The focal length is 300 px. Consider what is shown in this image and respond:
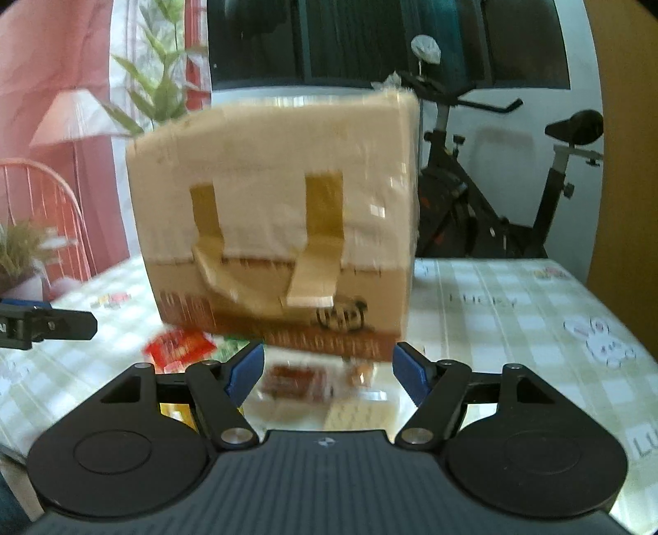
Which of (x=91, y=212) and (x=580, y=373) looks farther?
(x=91, y=212)

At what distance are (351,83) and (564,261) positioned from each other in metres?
1.326

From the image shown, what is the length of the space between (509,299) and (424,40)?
1711 mm

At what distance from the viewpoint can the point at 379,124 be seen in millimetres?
184

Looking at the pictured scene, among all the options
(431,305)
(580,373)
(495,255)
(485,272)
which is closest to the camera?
(580,373)

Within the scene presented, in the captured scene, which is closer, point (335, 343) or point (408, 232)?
point (408, 232)

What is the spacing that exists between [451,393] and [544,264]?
19.73 inches

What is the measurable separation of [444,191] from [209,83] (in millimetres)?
996

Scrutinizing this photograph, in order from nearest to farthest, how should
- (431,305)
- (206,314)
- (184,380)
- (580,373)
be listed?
(184,380) < (580,373) < (206,314) < (431,305)

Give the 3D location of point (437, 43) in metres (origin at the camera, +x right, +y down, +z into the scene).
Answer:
(0.679, -1.388, 1.392)

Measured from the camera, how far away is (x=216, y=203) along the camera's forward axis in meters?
0.242

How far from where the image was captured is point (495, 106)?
42.62 inches

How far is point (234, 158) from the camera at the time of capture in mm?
221

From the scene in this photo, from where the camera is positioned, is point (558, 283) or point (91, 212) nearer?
point (558, 283)

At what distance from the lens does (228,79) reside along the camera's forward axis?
46.83 inches

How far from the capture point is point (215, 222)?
0.250 meters

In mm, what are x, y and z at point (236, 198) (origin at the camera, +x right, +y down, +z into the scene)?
(-72, -58, 235)

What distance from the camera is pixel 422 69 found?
56.97 inches

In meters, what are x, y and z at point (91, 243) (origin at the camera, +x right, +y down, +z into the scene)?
(-0.526, -0.062, 0.538)

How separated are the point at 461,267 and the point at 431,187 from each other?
942 mm

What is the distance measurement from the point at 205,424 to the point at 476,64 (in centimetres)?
185.5

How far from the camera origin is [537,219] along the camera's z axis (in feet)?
2.878

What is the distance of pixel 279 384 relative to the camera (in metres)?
0.242
